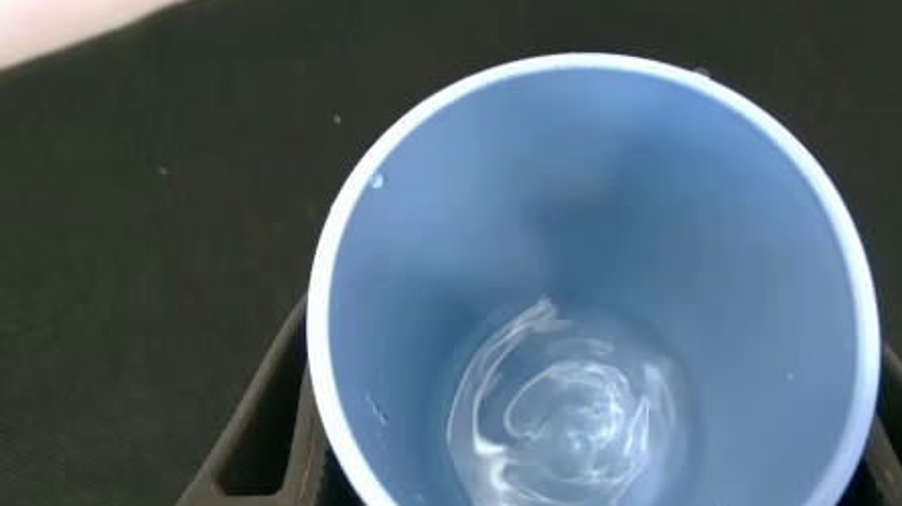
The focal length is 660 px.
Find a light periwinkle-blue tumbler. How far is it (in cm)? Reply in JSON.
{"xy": [590, 227], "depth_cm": 11.4}
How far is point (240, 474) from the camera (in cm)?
8.3
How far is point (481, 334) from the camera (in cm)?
13.0
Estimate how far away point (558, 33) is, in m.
0.242
